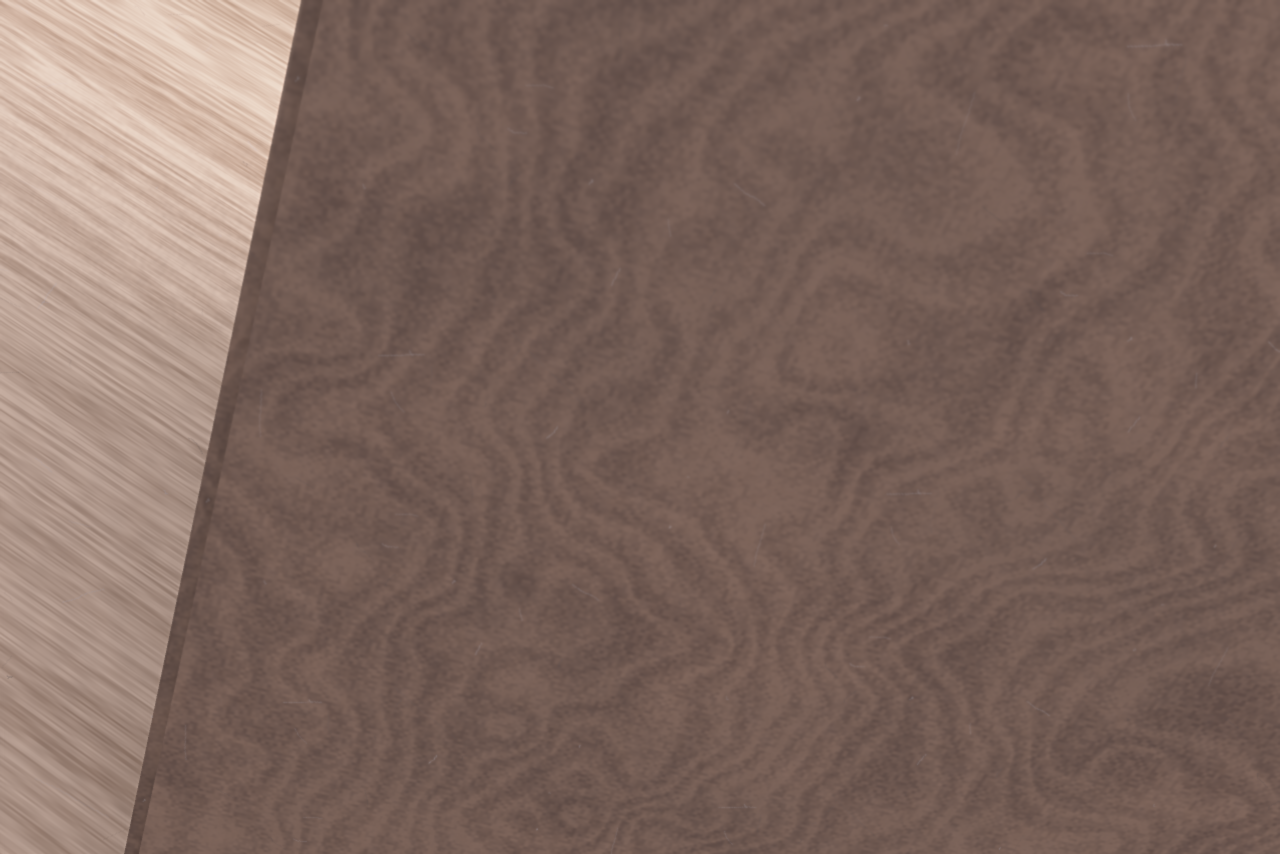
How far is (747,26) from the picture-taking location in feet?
0.857

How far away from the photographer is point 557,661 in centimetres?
34.7

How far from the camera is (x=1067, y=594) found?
329 mm

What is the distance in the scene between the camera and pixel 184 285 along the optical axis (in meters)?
0.779

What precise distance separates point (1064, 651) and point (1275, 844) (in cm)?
7.4

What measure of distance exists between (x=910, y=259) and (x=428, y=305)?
7.8 cm

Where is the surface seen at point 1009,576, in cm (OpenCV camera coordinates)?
(6.7, 2.7, 32.7)

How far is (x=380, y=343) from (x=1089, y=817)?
177mm

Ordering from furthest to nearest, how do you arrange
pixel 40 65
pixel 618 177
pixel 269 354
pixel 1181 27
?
pixel 40 65 > pixel 269 354 > pixel 618 177 > pixel 1181 27

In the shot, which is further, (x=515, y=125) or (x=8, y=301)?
(x=8, y=301)

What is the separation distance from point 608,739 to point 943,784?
0.068m

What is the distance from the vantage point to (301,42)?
27.2 cm

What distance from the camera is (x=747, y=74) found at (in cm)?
26.6

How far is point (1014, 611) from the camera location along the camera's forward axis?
1.091ft

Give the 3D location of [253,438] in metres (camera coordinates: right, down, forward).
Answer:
(-0.067, 0.002, 0.315)

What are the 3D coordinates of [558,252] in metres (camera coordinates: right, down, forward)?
(-0.013, -0.028, 0.287)

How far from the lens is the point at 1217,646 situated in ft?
1.101

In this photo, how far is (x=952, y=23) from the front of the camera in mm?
259

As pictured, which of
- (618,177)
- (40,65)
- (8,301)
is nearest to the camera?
(618,177)

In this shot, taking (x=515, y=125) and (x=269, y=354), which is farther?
(x=269, y=354)

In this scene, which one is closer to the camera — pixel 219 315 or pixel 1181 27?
pixel 1181 27

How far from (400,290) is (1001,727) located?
148 mm

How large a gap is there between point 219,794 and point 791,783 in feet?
0.389
